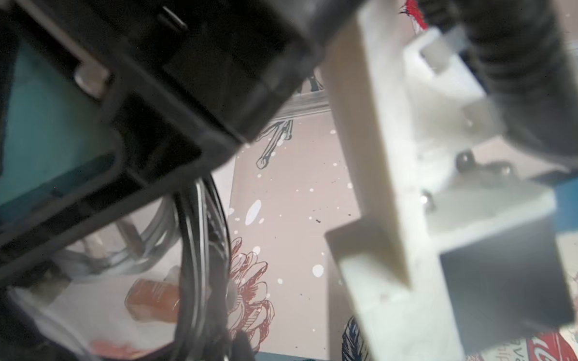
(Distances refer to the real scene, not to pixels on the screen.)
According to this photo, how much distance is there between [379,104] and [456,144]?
34mm

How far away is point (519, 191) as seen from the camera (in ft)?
0.262

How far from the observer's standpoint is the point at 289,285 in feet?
2.311

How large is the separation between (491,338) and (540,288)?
0.046 ft

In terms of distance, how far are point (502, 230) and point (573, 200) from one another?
2.7cm

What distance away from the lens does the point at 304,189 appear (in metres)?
0.796

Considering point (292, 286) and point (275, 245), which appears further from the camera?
point (275, 245)

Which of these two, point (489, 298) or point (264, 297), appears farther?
point (264, 297)

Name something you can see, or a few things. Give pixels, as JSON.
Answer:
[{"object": "teal charger", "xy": [40, 143]}, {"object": "clear oval black-rimmed case", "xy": [49, 328]}]

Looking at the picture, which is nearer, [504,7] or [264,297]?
[504,7]

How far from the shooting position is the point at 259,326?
26.76 inches

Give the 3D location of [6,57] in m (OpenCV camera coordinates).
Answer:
(-0.059, -0.024, 0.057)

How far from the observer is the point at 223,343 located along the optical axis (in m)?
0.086

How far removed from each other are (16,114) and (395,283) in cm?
9.2

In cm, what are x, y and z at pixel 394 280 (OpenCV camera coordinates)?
(2.2, 2.0, 7.9)

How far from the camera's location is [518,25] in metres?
0.054

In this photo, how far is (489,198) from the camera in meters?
0.080

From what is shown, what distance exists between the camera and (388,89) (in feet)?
0.213
